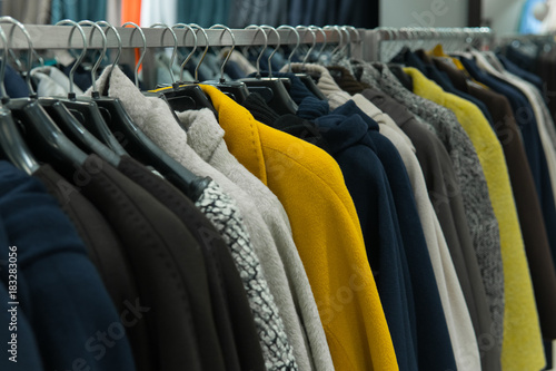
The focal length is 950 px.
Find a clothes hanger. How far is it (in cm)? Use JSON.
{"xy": [142, 140], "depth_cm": 136.0}
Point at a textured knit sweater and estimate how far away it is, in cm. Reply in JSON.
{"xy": [467, 192], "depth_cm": 193.3}
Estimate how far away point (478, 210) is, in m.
1.942
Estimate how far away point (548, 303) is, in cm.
219.4
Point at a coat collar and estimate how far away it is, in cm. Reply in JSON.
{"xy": [239, 132], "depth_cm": 151.6}
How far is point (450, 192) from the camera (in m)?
1.845
